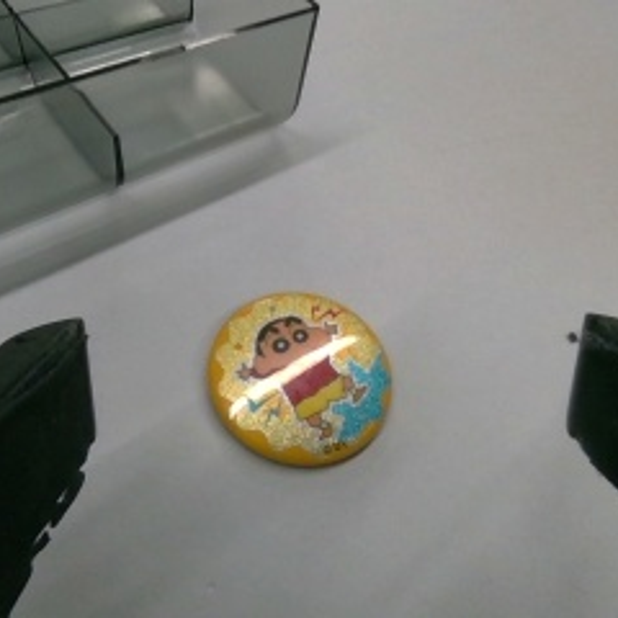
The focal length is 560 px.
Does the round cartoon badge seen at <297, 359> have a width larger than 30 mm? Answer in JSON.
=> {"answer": true}
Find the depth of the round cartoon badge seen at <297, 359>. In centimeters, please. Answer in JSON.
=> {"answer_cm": 13.3}
